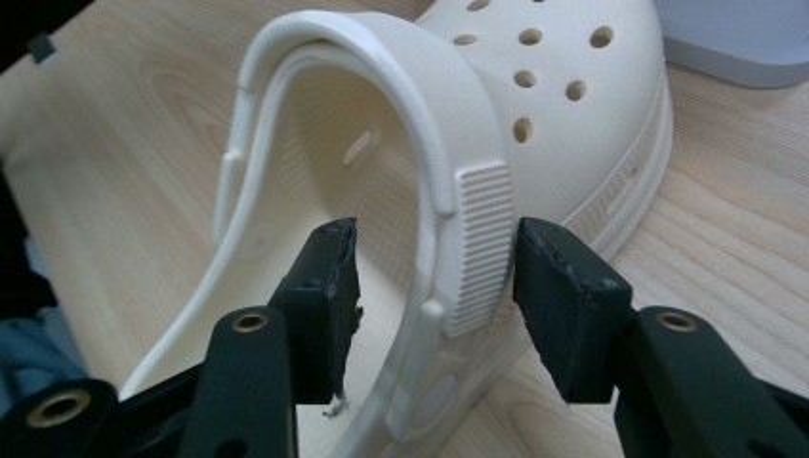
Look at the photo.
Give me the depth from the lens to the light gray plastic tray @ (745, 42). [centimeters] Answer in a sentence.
The distance between the lens and the light gray plastic tray @ (745, 42) is 16.9cm.

